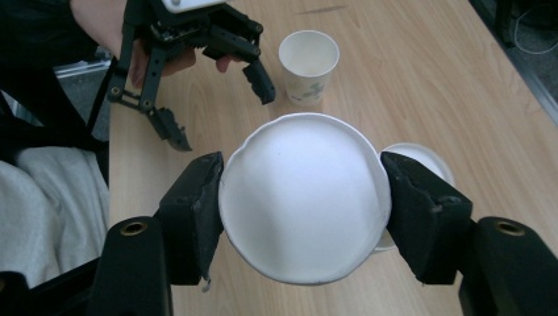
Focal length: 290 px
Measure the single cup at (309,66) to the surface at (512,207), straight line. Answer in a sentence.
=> It's about 30.8 centimeters.
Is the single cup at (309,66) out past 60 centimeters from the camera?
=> No
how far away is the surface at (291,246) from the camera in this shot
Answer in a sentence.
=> Its depth is about 8.3 centimeters.
